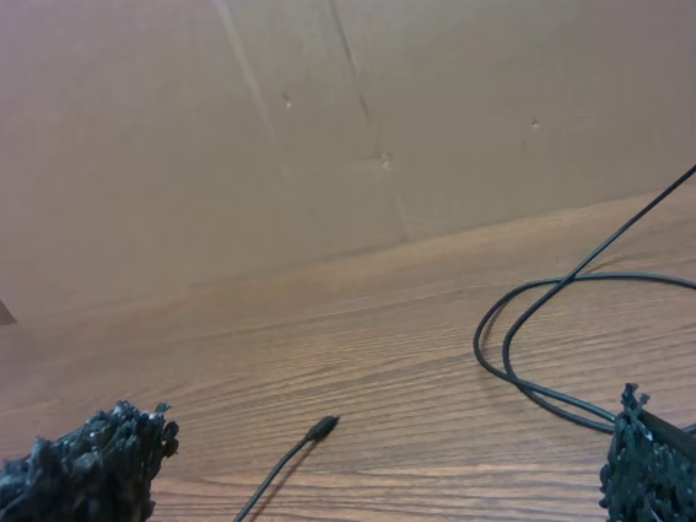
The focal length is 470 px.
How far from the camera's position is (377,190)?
0.639 m

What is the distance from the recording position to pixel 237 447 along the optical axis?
0.403 metres

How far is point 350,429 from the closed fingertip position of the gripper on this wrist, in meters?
0.292

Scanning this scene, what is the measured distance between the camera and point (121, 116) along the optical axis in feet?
2.299

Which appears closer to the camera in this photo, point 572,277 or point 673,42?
point 572,277

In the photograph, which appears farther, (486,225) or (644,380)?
(486,225)

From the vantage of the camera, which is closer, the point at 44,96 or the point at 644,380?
the point at 644,380

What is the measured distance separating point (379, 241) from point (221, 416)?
326 mm

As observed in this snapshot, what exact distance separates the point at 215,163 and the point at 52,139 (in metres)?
0.269

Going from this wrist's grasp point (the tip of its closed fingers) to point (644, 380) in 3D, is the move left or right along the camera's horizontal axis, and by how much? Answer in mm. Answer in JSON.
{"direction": "right", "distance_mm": 194}

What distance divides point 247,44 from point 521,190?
0.393 meters

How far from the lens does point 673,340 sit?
1.067ft

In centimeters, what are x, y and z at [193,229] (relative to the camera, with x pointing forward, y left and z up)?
(75.5, 23.8, 4.9)

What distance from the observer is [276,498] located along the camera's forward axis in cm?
33.8

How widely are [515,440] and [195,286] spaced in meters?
0.626

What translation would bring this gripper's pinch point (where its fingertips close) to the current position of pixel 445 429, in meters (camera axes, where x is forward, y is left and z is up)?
(0.238, -0.062, -0.087)

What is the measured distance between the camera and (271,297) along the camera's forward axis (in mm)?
653

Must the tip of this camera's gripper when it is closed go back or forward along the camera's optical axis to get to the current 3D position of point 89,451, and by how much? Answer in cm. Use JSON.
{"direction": "back", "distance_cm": 1.8}

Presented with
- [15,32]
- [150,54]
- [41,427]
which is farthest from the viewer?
[15,32]

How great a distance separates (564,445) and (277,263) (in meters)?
0.527

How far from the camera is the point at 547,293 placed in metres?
0.430

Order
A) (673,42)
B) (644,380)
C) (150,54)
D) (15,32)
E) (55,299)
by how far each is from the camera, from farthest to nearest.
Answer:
(55,299) → (15,32) → (150,54) → (673,42) → (644,380)

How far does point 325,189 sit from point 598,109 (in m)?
0.357

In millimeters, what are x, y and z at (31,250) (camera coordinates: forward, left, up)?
(875, 556, 20)

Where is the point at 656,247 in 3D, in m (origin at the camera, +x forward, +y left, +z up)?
(0.433, -0.301, 0.014)

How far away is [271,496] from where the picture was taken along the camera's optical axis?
0.340 meters

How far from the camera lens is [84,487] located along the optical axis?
0.250ft
